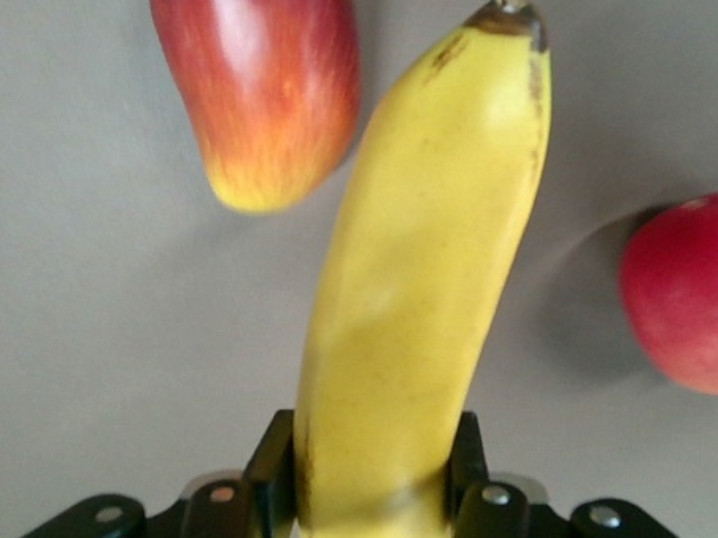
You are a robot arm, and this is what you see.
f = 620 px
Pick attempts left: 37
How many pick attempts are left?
There are 37 pick attempts left.
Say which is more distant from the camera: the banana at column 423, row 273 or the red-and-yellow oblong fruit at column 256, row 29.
the red-and-yellow oblong fruit
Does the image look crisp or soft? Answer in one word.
Soft
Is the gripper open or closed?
The gripper is partly open, with its jaws on either side of something yellow.
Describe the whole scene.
A yellow banana stretches up the middle of the view from the black gripper. A red fruit with a yellow tip is at the upper left, and a round red fruit is partly cut off at the right edge. They are seen against a plain grey surface.
